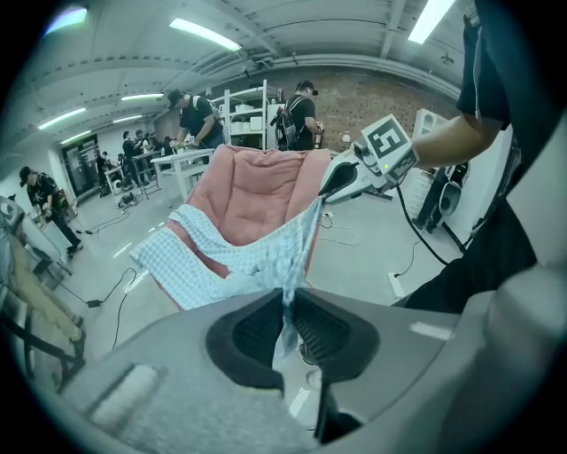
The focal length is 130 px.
The spot at pixel column 182, row 122 appears at a camera distance of 141.6 centimetres.
Measured from the camera, the farther of the spot at pixel column 410, row 254 and the spot at pixel column 204, row 184 is the spot at pixel column 410, row 254.
As far as I can tell, the spot at pixel column 236, row 166 is 66.3 centimetres from the camera.
